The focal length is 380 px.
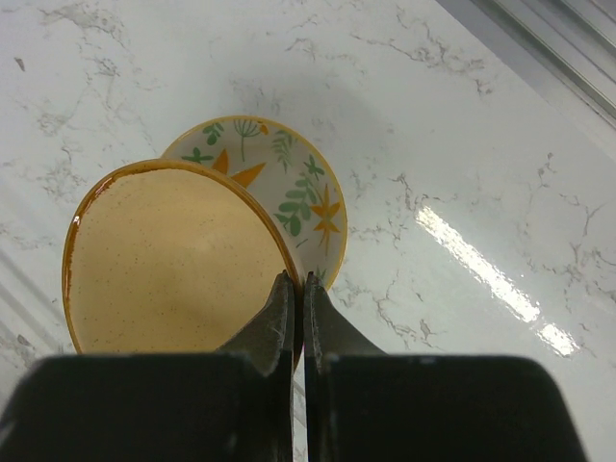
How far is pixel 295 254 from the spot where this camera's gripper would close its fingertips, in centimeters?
1.3

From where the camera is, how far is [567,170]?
0.215 m

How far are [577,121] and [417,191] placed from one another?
9.6cm

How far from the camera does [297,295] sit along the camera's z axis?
0.124 metres

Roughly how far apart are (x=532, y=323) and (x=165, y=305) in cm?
21.4

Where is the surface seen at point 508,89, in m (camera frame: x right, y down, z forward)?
(0.118, -0.083, 0.217)

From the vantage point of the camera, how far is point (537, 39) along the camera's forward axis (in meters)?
0.212

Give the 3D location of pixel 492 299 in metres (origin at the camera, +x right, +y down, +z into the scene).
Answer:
(0.116, 0.042, 0.233)

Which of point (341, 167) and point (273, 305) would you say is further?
point (341, 167)

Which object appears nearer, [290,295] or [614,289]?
[290,295]

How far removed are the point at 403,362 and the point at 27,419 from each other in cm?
3.2

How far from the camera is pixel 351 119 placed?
239mm

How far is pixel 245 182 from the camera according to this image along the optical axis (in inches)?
9.69

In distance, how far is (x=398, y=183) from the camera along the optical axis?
0.237 m

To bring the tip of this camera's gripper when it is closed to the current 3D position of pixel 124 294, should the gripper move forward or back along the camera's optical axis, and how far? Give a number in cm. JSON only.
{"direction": "forward", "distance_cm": 2.4}

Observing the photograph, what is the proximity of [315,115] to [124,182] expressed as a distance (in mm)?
133

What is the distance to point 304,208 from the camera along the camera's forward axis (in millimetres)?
237

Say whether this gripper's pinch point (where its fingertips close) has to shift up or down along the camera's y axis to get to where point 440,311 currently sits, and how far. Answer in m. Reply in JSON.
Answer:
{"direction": "down", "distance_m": 0.030}

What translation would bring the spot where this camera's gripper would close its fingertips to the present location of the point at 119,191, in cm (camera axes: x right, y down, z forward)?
(-7.6, -3.8, 0.7)

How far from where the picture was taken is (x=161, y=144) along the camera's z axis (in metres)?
0.271

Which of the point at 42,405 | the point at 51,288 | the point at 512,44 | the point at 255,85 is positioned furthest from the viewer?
the point at 51,288

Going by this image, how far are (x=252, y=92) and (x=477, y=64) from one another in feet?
0.462

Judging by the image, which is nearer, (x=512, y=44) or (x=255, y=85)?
(x=512, y=44)

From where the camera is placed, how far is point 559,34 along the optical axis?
0.688 feet

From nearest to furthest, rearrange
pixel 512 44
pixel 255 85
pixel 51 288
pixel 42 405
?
pixel 42 405 → pixel 512 44 → pixel 255 85 → pixel 51 288

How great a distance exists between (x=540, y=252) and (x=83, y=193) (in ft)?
1.063

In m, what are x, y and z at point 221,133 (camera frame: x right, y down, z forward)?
(-0.047, -0.055, 0.210)
